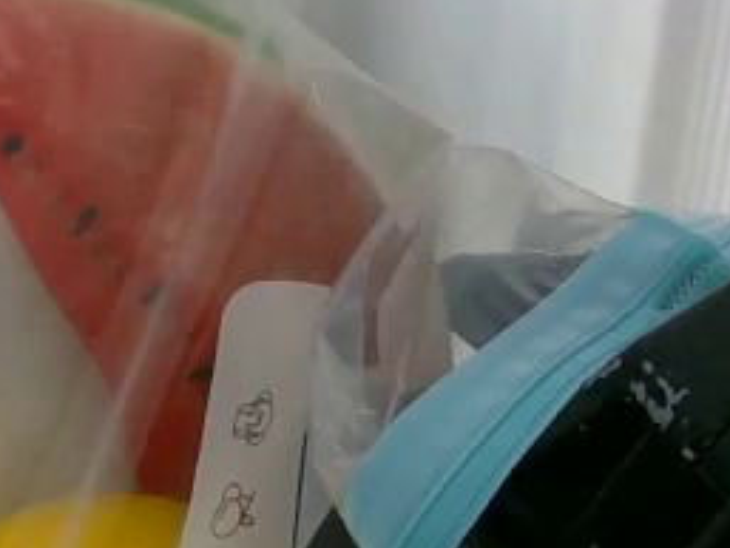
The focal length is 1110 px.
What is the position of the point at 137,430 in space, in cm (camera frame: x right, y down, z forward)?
(-4.3, 3.0, 21.2)

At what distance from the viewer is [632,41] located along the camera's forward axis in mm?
285

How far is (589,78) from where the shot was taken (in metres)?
0.279

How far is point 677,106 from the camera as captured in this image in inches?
11.79

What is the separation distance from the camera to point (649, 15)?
0.944ft

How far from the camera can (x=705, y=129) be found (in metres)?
0.308

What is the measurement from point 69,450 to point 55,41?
0.247ft

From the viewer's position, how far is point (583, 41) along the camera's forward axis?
0.904 ft

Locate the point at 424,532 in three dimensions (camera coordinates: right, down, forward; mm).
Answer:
(6, 25, 104)

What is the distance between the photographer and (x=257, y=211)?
0.218 meters

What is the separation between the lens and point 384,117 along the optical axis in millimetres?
244

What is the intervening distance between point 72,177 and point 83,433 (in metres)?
0.049

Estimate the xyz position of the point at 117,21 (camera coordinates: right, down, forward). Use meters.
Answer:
(-0.044, -0.045, 0.204)

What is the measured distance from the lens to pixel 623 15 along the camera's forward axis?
282 mm
